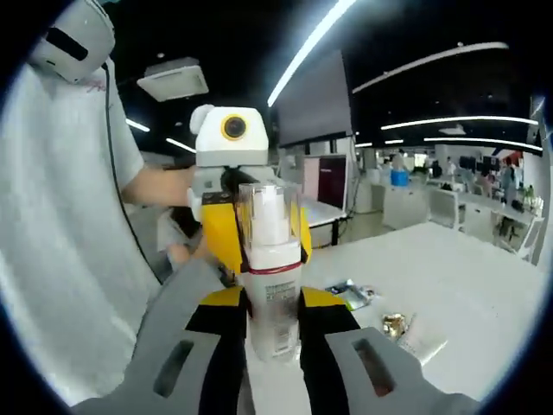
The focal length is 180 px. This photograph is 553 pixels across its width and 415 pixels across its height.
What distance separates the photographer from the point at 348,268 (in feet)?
1.81

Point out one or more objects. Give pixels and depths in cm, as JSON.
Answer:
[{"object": "white bottle", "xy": [272, 290], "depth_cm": 8.7}]

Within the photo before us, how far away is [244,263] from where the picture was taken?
0.09 meters

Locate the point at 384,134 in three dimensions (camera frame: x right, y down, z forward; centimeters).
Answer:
(330.6, -220.1, 439.7)

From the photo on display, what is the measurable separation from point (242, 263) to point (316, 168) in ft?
2.69

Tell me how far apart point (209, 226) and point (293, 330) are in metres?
0.08

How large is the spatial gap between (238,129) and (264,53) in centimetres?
261.8

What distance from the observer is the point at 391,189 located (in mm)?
2501

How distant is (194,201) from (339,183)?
26.19 inches

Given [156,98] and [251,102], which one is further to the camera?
[251,102]

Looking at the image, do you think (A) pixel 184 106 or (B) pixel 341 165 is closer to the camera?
(B) pixel 341 165

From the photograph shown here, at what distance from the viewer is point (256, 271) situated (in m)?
0.09

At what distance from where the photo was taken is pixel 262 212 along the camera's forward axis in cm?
8.5

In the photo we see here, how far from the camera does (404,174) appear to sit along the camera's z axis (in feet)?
8.05

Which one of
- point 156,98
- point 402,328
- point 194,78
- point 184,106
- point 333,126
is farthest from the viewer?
point 184,106

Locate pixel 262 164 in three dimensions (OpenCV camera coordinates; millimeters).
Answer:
(-12, -48, 196)

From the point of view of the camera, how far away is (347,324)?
65mm

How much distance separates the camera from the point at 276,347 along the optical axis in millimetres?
97
